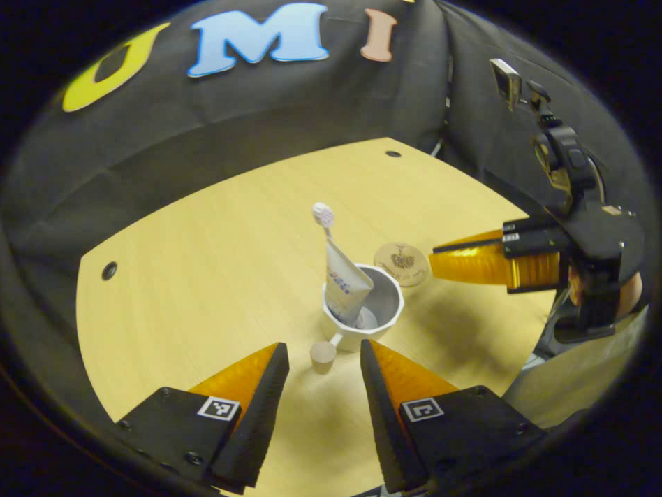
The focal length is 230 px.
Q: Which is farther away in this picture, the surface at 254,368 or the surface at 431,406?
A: surface at 254,368
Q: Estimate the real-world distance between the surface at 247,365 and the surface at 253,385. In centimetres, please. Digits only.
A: 2.1
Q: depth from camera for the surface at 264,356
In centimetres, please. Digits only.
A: 11.6
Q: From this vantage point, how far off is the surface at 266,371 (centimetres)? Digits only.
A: 9.9
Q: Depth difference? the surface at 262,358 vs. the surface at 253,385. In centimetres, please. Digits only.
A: 2.9
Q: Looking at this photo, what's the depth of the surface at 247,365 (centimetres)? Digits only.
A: 10.3
